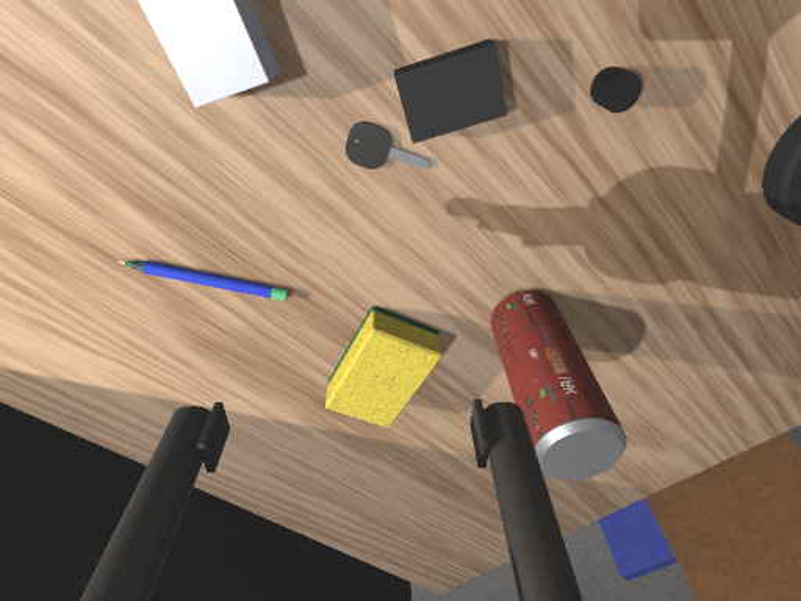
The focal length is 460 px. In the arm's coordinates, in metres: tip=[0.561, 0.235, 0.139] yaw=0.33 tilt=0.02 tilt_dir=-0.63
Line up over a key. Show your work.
Key: at (377, 147)
Spot straight below the gripper: (367, 173)
Error right in the picture ~ 0.008 m
Error up in the picture ~ 0.017 m
Picture right, in the arm's axes = (cos(yaw), sin(yaw)) = (cos(0.33), sin(0.33)) = (0.946, 0.324)
Picture up, in the arm's axes = (-sin(yaw), cos(yaw)) = (-0.324, 0.946)
Move = error right * picture right + error up * picture up = 0.008 * (0.946, 0.324) + 0.017 * (-0.324, 0.946) = (0.002, 0.019) m
New position = tip + move = (0.561, 0.235) + (0.002, 0.019) = (0.563, 0.254) m
Distance to move = sqrt(0.002**2 + 0.019**2) = 0.019 m
Lined up already (within 0.02 m)? 0.019 < 0.02, so yes
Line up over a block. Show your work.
Block: at (451, 91)
Spot straight below the gripper: (367, 173)
Error right in the picture ~ 0.049 m
Error up in the picture ~ 0.053 m
Picture right, in the arm's axes = (cos(yaw), sin(yaw)) = (cos(0.33), sin(0.33)) = (0.946, 0.324)
Picture up, in the arm's axes = (-sin(yaw), cos(yaw)) = (-0.324, 0.946)
Move = error right * picture right + error up * picture up = 0.049 * (0.946, 0.324) + 0.053 * (-0.324, 0.946) = (0.029, 0.066) m
New position = tip + move = (0.561, 0.235) + (0.029, 0.066) = (0.590, 0.301) m
Distance to move = sqrt(0.029**2 + 0.066**2) = 0.072 m
Lined up already (within 0.02 m)? 0.072 >= 0.02, so no
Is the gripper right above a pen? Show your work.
Pen: at (208, 279)
Spot straight below the gripper: (367, 173)
Error right in the picture ~ -0.115 m
Error up in the picture ~ -0.075 m
Picture right, in the arm's axes = (cos(yaw), sin(yaw)) = (cos(0.33), sin(0.33)) = (0.946, 0.324)
Picture up, in the arm's axes = (-sin(yaw), cos(yaw)) = (-0.324, 0.946)
Move = error right * picture right + error up * picture up = -0.115 * (0.946, 0.324) + (-0.075) * (-0.324, 0.946) = (-0.084, -0.108) m
New position = tip + move = (0.561, 0.235) + (-0.084, -0.108) = (0.477, 0.127) m
Distance to move = sqrt((-0.084)**2 + (-0.108)**2) = 0.137 m
Lined up (within 0.02 m)? 0.137 >= 0.02, so no
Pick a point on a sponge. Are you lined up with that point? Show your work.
Sponge: at (382, 367)
Spot straight below the gripper: (367, 173)
Error right in the picture ~ 0.009 m
Error up in the picture ~ -0.140 m
Picture right, in the arm's axes = (cos(yaw), sin(yaw)) = (cos(0.33), sin(0.33)) = (0.946, 0.324)
Picture up, in the arm's axes = (-sin(yaw), cos(yaw)) = (-0.324, 0.946)
Move = error right * picture right + error up * picture up = 0.009 * (0.946, 0.324) + (-0.140) * (-0.324, 0.946) = (0.054, -0.130) m
New position = tip + move = (0.561, 0.235) + (0.054, -0.130) = (0.615, 0.105) m
Distance to move = sqrt(0.054**2 + (-0.130)**2) = 0.141 m
Lined up (within 0.02 m)? 0.141 >= 0.02, so no
